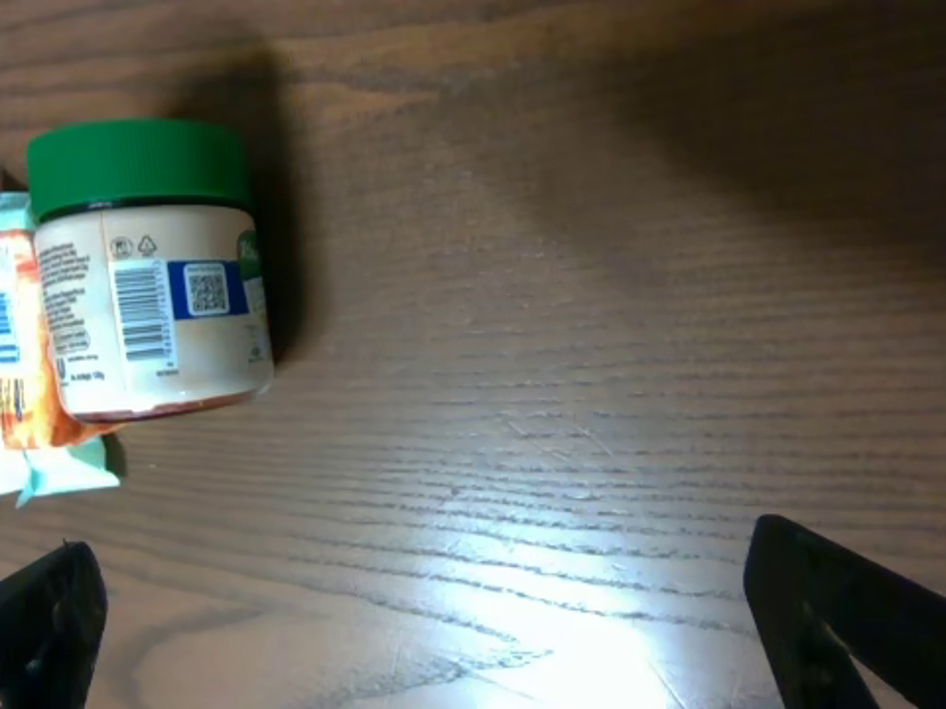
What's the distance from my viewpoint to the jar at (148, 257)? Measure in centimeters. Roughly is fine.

Around 18 centimeters.

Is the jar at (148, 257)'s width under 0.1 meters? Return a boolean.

True

